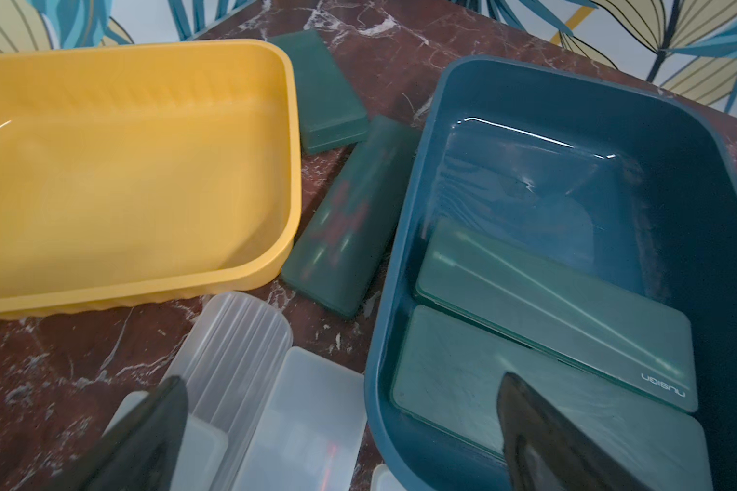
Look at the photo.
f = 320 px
required lateral move for the yellow tray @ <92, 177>: left
the teal storage box @ <616, 334> lateral displacement relative to the gripper (meters): 0.20 to the right
gripper advance to level with the blue storage box @ <570, 165> (meters): 0.27
the yellow tray forward offset from the gripper tips along the approach axis (meters): 0.25
the teal storage box @ <616, 334> approach depth from the gripper tips (meters): 0.11
